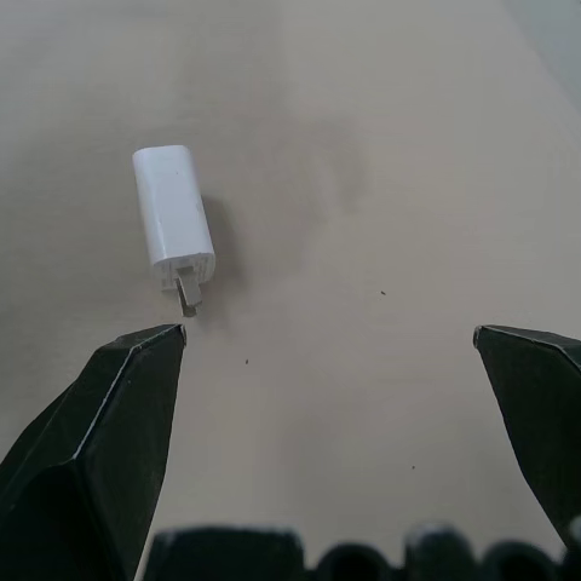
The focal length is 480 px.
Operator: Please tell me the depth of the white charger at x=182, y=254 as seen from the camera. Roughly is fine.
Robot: Around 17cm
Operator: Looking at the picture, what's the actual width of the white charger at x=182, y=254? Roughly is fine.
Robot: Around 2cm
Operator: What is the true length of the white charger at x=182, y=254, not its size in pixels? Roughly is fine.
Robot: Around 7cm
